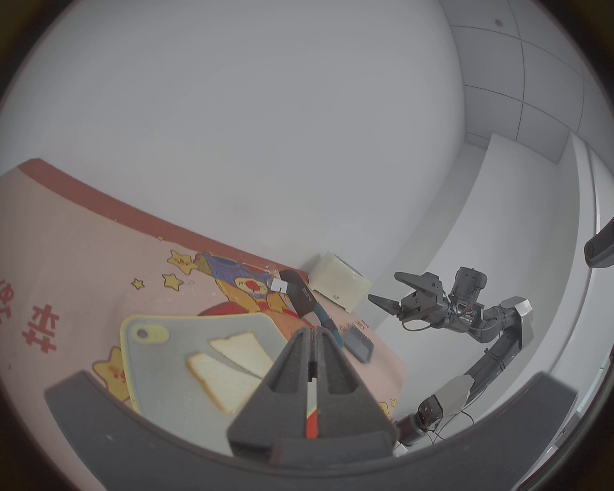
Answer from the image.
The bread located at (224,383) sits fourteen centimetres from the camera.
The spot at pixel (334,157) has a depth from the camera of fifty-seven centimetres.
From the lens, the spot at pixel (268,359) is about twenty-one centimetres away.
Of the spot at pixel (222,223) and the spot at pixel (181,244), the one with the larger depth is the spot at pixel (222,223).
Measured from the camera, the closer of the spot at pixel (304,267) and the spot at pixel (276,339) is the spot at pixel (276,339).
